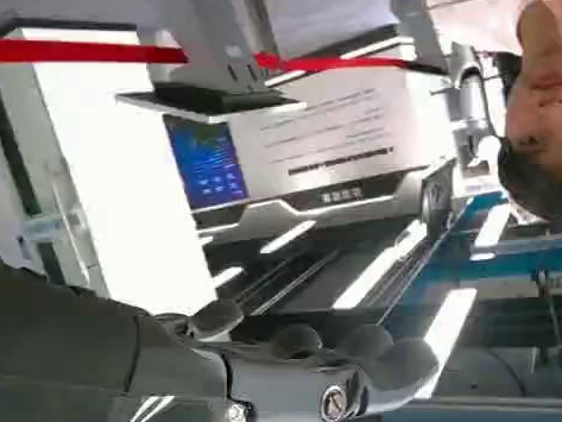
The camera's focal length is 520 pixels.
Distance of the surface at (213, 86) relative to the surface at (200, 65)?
It comes to 7 cm.

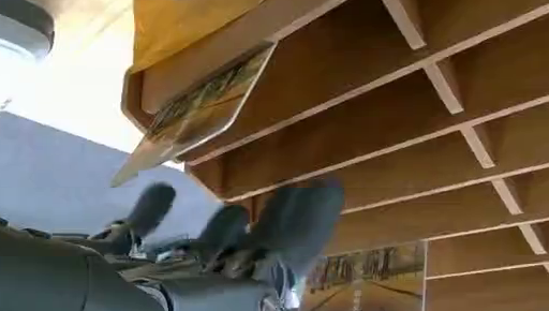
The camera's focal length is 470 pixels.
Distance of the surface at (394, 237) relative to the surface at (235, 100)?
It comes to 11 cm.

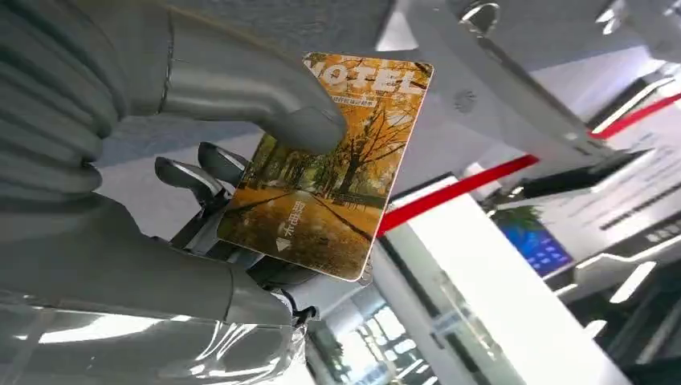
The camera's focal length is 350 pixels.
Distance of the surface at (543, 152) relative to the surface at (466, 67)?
It comes to 42 cm.

